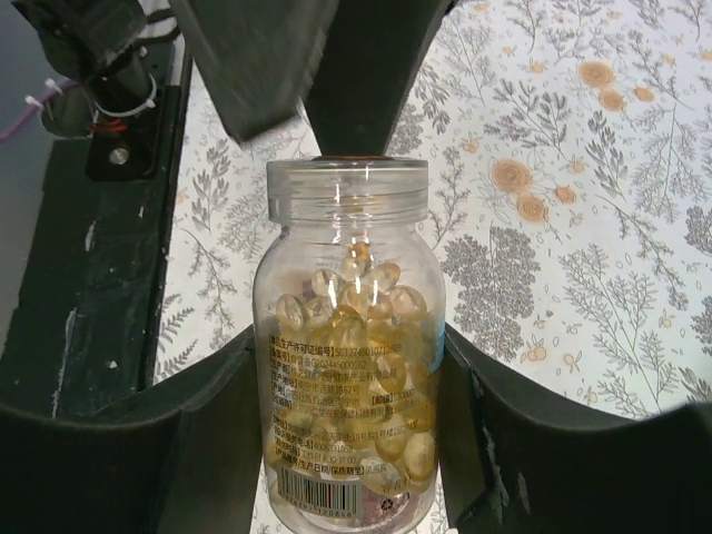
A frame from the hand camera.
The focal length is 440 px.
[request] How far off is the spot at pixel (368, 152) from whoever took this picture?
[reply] 16 centimetres or so.
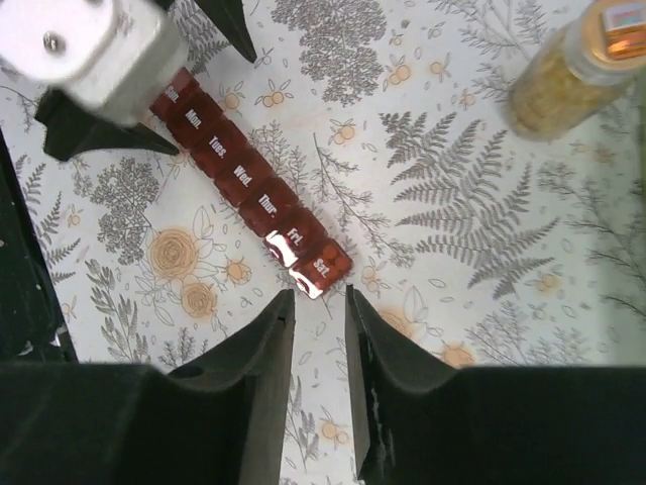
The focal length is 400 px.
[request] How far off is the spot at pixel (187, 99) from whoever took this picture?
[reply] 29 centimetres or so.
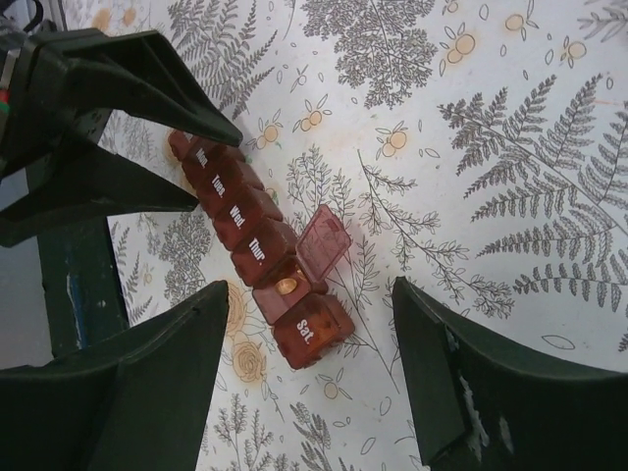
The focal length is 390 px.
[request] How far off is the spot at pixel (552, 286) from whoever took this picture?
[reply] 17 centimetres or so.
